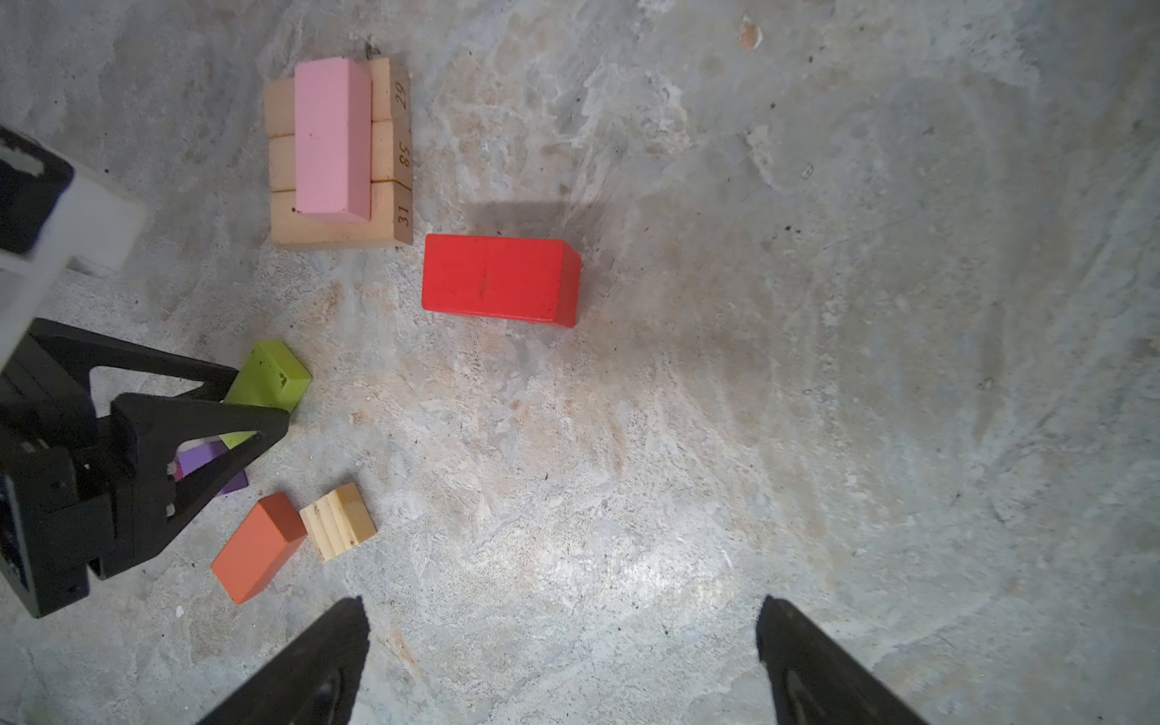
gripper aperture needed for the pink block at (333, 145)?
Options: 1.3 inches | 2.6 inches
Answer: 1.3 inches
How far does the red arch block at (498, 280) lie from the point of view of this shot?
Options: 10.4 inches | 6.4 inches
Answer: 6.4 inches
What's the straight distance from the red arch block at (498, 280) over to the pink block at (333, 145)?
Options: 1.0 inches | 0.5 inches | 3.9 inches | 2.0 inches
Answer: 3.9 inches
